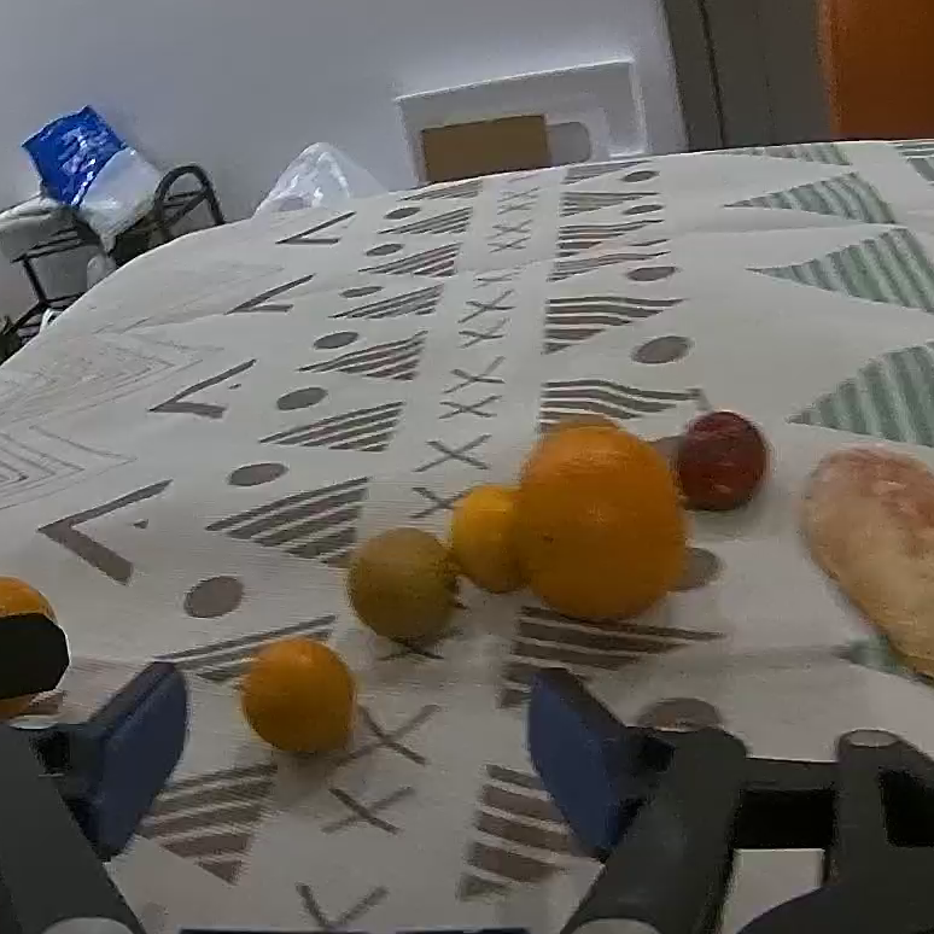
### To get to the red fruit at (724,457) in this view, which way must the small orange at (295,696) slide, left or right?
right

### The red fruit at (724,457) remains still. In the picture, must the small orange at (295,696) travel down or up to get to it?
up

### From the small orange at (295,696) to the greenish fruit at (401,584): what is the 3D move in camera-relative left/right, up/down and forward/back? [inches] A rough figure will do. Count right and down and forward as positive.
(+1, -1, +1)

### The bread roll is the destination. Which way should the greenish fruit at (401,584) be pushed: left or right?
right

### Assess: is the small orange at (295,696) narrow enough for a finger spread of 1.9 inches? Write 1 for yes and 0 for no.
1

